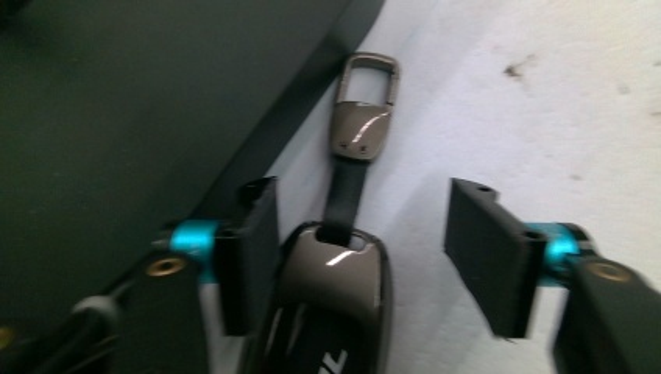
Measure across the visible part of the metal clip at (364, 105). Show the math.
True size ≈ 2.0 cm
Endpoints: (335, 99), (390, 112)
Size in the image = √((390 - 335)² + (112 - 99)²) = 57 px
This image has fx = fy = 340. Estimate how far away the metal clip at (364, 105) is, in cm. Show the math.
Distance from the camera = focal length × true size / size in the image = 340 × 2.0 / 57 = 11.9 cm
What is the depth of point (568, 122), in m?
0.120
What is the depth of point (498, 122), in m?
0.121
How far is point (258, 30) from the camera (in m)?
0.134
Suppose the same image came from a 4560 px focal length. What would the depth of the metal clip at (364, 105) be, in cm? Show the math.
Distance from the camera = focal length × true size / size in the image = 4560 × 2.0 / 57 = 160.0 cm
